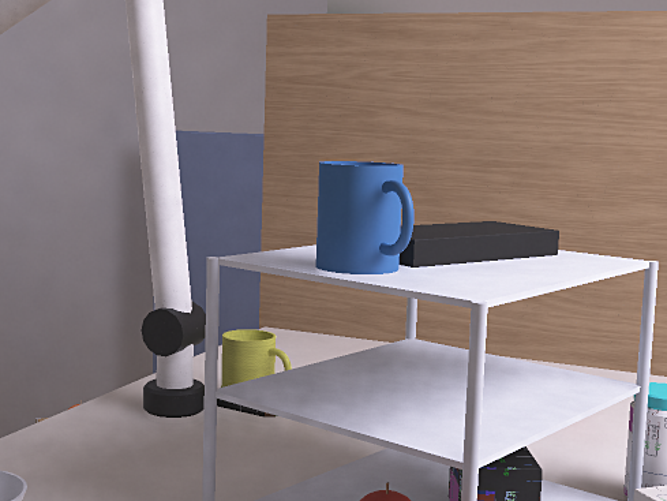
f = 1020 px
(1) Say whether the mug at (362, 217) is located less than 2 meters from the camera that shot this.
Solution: yes
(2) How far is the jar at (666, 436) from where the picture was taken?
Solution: From where the picture was taken, the jar at (666, 436) is about 1.071 meters away.
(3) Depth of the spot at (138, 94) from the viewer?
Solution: The distance from the camera to the spot at (138, 94) is 1.318 meters.
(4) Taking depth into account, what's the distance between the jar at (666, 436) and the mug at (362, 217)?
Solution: The vector from the jar at (666, 436) to the mug at (362, 217) has a length of 0.430 meters.
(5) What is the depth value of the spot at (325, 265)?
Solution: Looking through the camera, the spot at (325, 265) is about 0.912 meters away.
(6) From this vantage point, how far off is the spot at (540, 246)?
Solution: The distance between the lens and the spot at (540, 246) is 1.053 meters.
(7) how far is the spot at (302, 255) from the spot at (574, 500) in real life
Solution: The actual distance between the spot at (574, 500) and the spot at (302, 255) is close to 0.399 meters.
